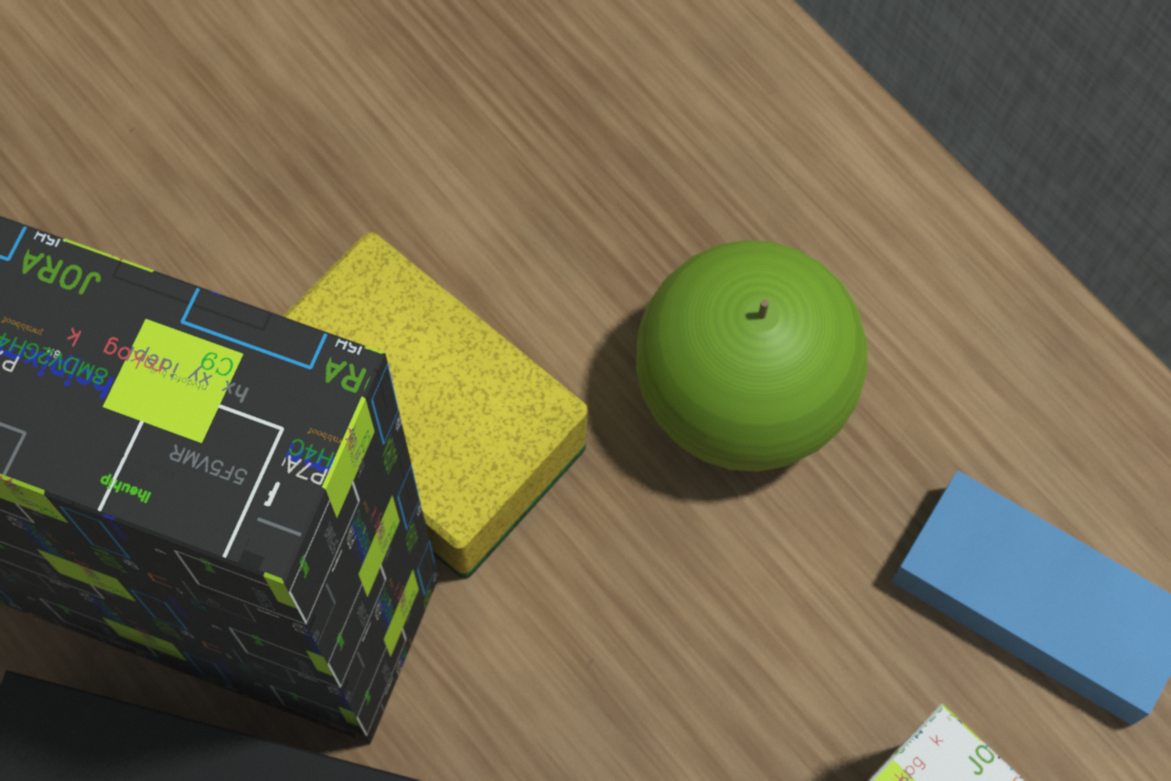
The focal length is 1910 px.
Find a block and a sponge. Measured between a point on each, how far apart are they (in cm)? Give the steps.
Block: at (1043, 597), depth ≈ 61.5 cm
Sponge: at (453, 399), depth ≈ 61.3 cm
Difference in the image plane ≈ 20.0 cm
Depth difference = 61.5 - 61.3 = 0.2 cm
Distance = √(difference in the image plane² + depth difference²) = √(20.0² + 0.2²) = 20.0 cm
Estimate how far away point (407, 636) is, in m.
0.613
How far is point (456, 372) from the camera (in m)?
0.616
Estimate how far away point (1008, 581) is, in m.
0.617
